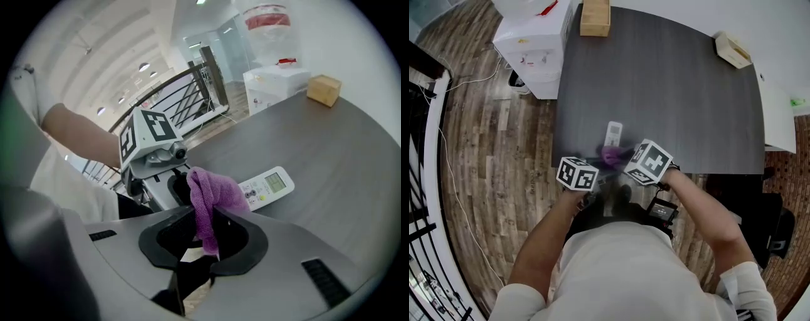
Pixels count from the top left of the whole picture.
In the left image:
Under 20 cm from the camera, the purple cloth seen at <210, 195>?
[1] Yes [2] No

1

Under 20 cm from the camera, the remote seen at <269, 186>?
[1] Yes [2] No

1

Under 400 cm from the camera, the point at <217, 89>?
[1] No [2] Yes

2

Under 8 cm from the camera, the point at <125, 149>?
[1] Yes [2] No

2

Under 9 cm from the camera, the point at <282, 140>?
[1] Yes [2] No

2

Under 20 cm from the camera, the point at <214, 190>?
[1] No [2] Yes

2

